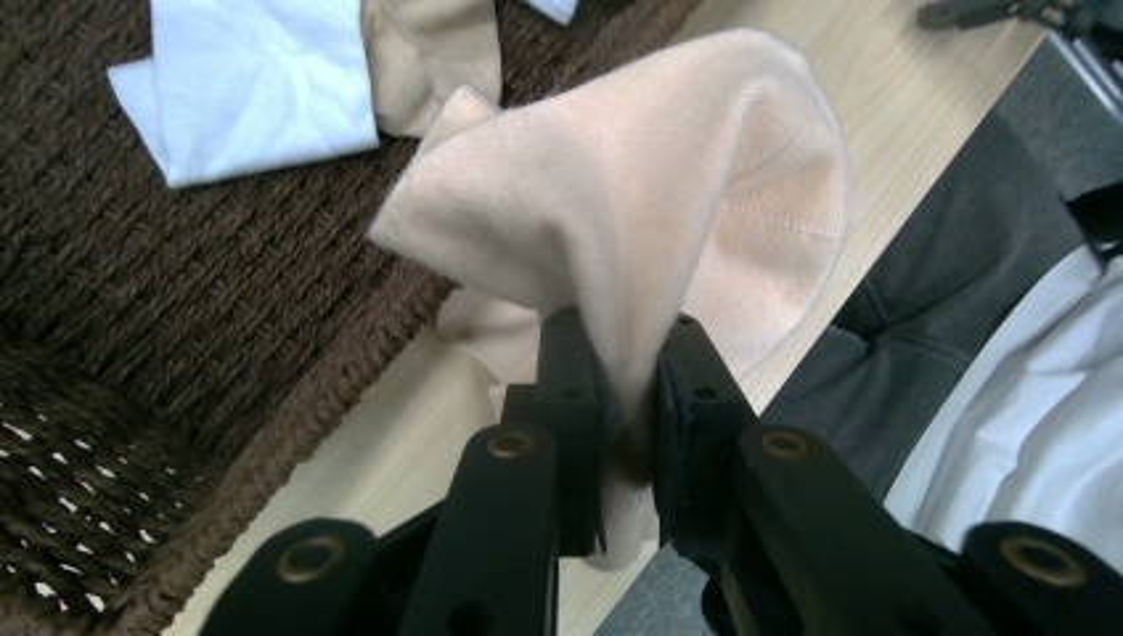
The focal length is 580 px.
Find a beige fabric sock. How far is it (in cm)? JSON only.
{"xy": [430, 38], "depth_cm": 23.6}
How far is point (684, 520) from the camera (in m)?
0.080
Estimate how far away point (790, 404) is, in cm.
40.7
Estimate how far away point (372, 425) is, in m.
0.262
